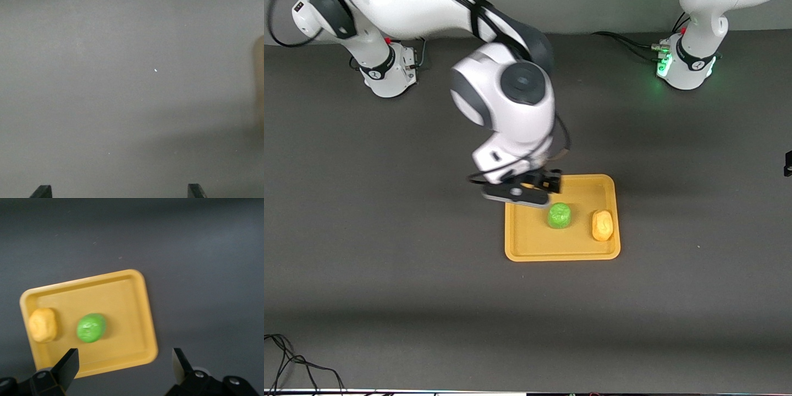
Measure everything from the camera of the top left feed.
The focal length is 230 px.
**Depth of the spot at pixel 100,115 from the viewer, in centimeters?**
54.1 cm.

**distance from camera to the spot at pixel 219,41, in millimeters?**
511 mm.

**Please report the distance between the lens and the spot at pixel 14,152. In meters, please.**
0.560 m.

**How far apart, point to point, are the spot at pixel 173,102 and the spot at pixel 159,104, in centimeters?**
3.4 cm.

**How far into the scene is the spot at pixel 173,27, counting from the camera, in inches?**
20.0 in.

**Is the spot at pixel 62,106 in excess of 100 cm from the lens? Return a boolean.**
False

